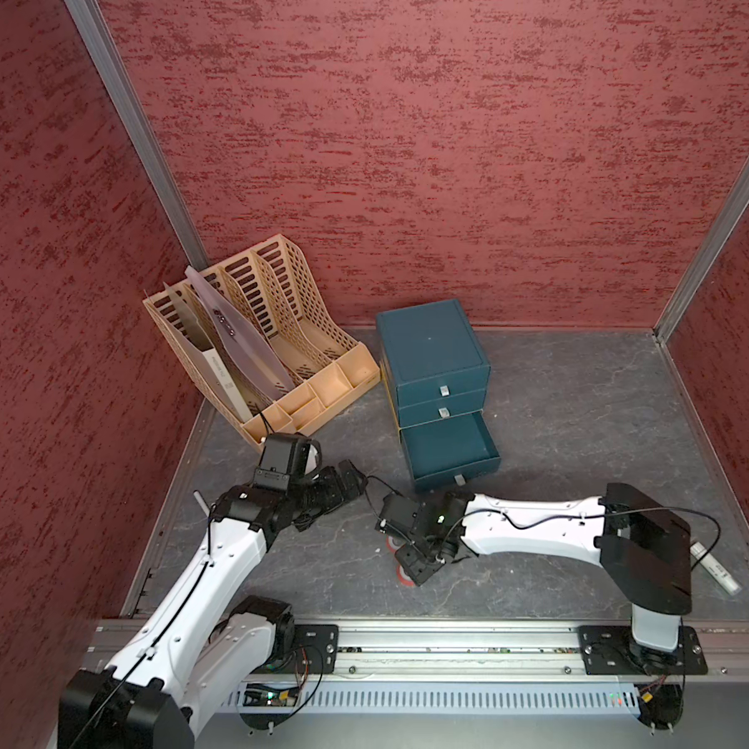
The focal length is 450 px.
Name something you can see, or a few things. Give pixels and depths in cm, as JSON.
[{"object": "white beige paper folder", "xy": [227, 378], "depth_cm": 83.1}, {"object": "grey translucent folder", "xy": [271, 376], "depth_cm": 113.2}]
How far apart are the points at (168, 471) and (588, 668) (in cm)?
90.9
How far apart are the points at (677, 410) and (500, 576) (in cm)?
59.7
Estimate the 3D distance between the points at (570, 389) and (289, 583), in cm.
75.3
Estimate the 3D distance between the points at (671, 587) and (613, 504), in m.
0.09
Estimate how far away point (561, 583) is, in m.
0.83
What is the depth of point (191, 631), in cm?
44.3
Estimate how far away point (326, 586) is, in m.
0.82
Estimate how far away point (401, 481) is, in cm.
96.7
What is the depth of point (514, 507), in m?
0.56
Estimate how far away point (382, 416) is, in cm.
106.0
